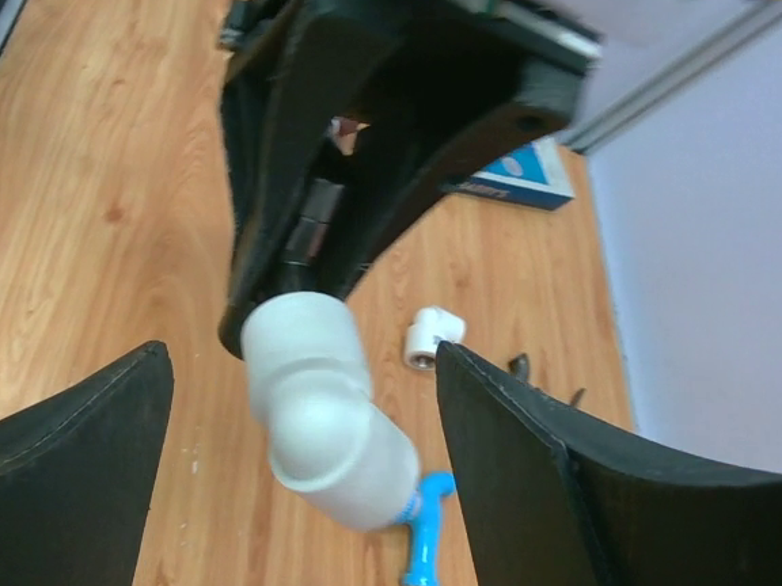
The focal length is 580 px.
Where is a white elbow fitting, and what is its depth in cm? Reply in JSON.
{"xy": [345, 457], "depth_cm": 14.9}
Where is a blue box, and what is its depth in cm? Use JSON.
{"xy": [524, 179], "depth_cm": 68.1}
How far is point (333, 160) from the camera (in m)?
0.199
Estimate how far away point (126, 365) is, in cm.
12.6
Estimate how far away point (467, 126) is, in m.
0.156
